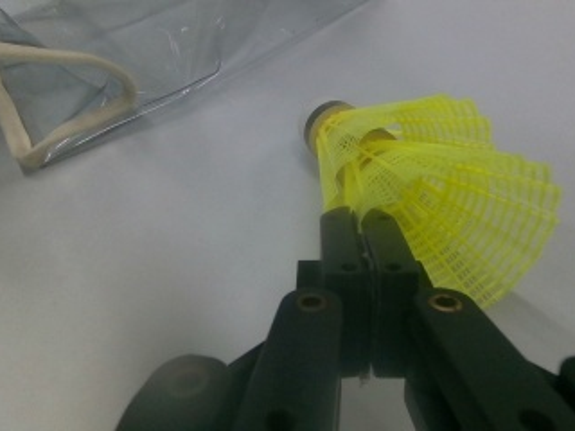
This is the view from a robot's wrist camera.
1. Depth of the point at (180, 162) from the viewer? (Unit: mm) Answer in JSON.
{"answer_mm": 200}
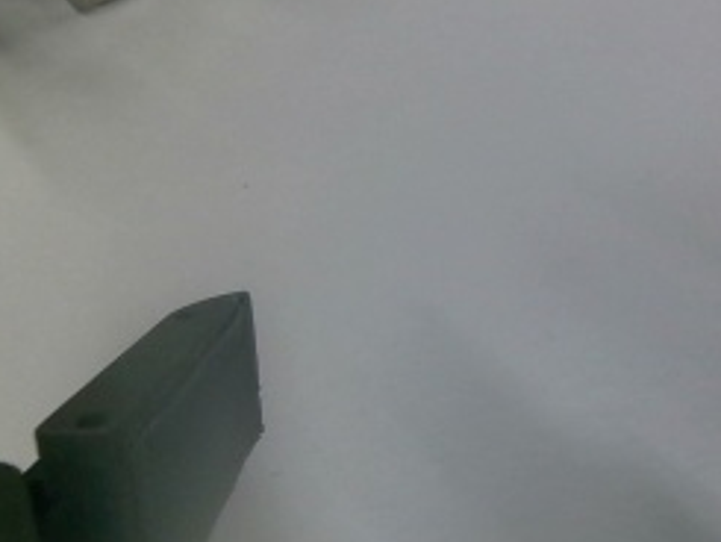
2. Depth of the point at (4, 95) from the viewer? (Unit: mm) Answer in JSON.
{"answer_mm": 283}
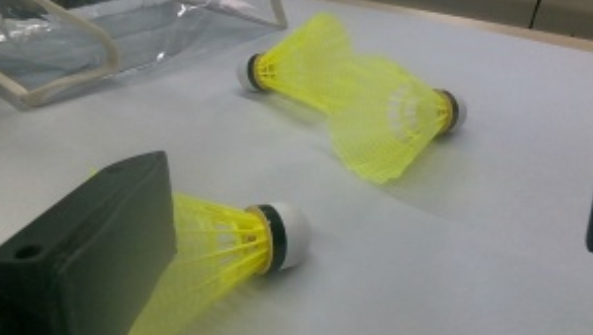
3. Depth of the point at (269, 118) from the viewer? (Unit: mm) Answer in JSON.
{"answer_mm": 295}
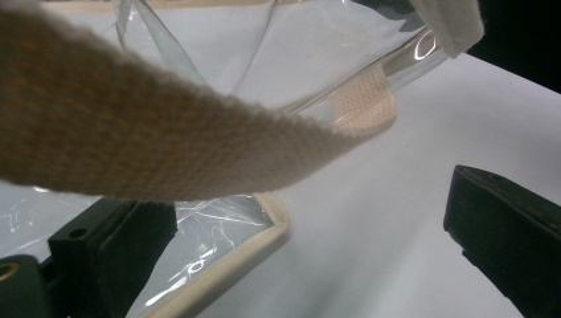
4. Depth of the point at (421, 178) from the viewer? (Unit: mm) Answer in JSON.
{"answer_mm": 237}
